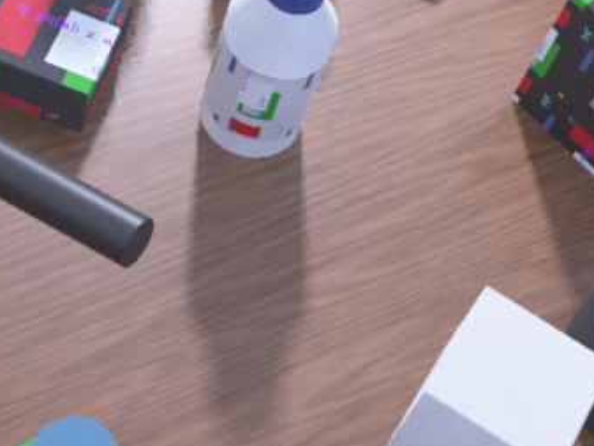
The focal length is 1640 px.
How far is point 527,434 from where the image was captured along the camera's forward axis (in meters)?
0.716

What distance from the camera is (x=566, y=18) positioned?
32.45 inches

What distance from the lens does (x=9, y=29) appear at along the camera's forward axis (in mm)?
804

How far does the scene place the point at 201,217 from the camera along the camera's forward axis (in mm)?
816
